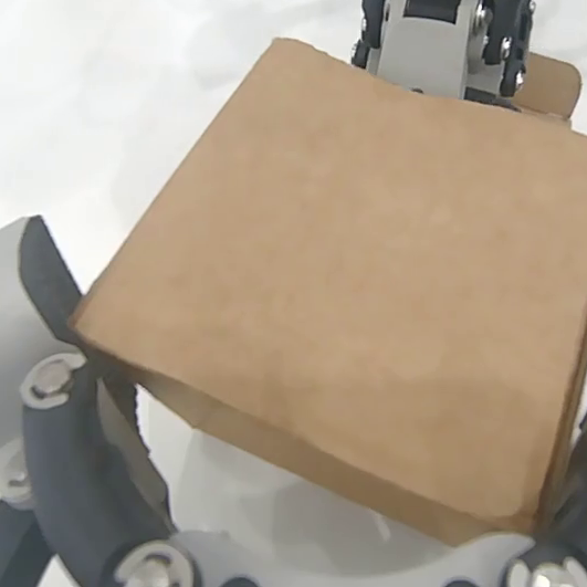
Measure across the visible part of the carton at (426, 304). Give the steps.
True size ≈ 8.4 cm
Edges: (147, 210), (586, 358)
Size in pixels = √((586 − 147)² + (358 − 210)²) = 463 px
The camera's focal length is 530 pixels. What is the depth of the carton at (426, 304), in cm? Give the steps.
Depth = focal length × true size / size in pixels = 530 × 8.4 / 463 = 9.6 cm
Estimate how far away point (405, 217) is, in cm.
10.0
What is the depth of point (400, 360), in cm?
8.6
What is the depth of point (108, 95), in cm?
22.3
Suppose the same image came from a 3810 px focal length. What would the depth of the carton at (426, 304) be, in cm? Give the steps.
Depth = focal length × true size / size in pixels = 3810 × 8.4 / 463 = 69.1 cm
